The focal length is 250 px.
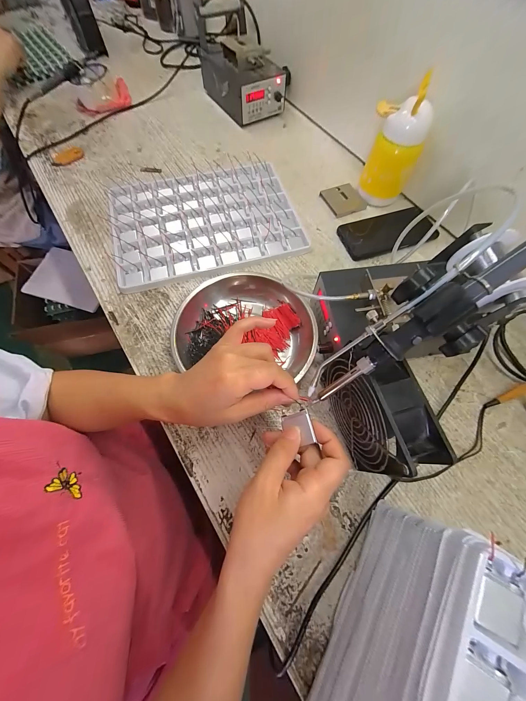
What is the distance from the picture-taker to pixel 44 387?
0.254 meters

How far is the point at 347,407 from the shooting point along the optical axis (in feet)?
0.891

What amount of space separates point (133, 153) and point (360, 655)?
79.8 centimetres

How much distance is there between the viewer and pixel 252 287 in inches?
13.23

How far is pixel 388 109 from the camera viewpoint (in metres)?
0.373

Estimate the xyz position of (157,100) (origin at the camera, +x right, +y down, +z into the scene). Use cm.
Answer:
(-24.1, -57.4, 57.5)

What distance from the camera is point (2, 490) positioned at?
0.617 feet

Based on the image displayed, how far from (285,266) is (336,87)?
1.585ft

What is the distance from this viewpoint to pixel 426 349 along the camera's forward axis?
34.5 cm

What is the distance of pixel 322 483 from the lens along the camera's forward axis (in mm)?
192

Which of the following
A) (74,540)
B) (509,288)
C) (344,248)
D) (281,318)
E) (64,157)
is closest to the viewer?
(74,540)

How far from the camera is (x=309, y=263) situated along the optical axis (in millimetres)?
417

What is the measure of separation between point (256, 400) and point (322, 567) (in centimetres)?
19.6

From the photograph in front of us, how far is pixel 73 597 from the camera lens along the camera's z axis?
0.652 ft

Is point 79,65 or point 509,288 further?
point 79,65

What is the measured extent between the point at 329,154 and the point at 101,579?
28.26 inches

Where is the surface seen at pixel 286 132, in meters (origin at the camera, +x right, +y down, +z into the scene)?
(0.053, -0.482, 0.555)

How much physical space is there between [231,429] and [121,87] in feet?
2.578

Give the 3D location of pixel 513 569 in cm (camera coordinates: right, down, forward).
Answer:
(15.8, 13.8, 15.8)

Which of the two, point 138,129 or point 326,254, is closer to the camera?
point 326,254

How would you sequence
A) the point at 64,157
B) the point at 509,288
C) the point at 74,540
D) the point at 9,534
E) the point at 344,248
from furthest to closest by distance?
the point at 64,157, the point at 344,248, the point at 509,288, the point at 74,540, the point at 9,534

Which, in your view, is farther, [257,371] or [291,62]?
[291,62]

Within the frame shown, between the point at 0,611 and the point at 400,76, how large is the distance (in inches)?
36.55
